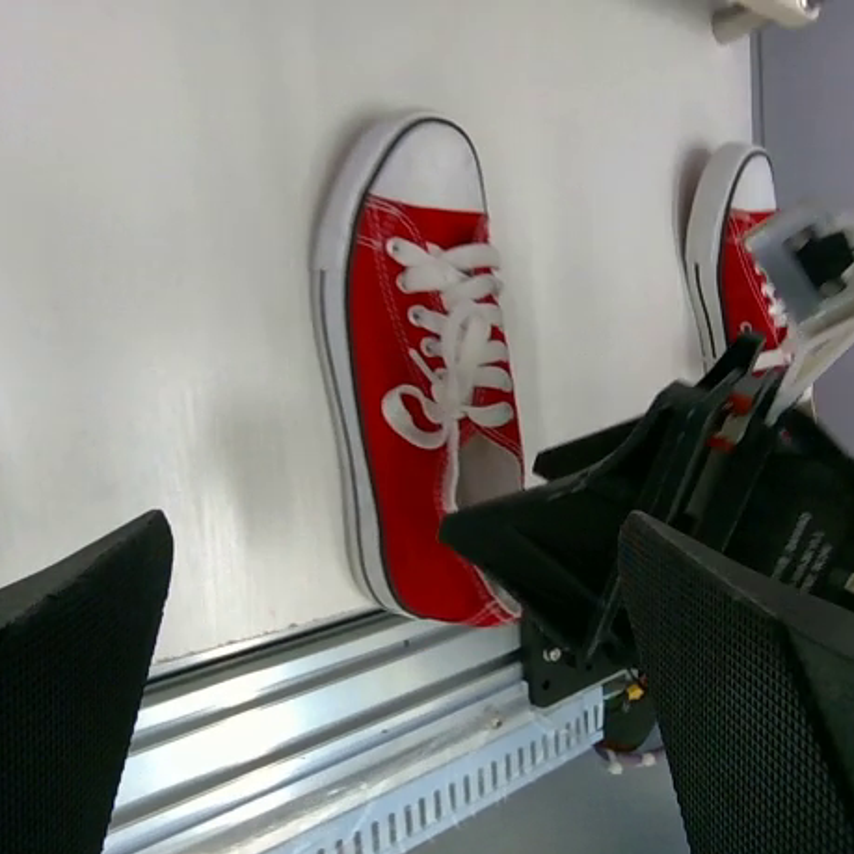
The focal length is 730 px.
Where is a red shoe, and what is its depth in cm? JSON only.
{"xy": [406, 287], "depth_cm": 33.7}
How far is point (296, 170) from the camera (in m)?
0.343
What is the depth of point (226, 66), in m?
0.320
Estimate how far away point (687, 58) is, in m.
0.532
